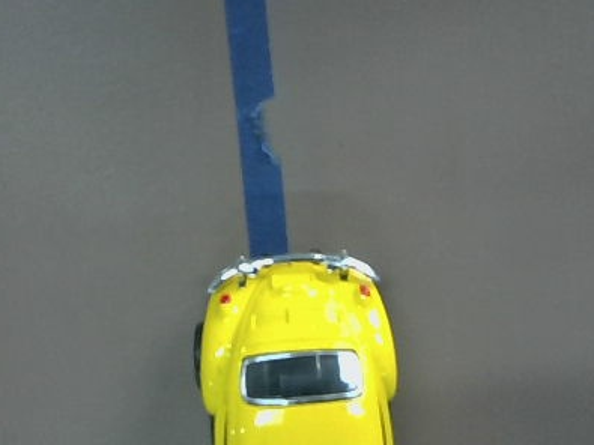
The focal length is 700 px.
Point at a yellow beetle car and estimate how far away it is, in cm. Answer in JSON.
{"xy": [295, 367], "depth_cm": 15.6}
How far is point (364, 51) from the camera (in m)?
0.17
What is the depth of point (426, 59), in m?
0.17
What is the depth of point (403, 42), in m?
0.17
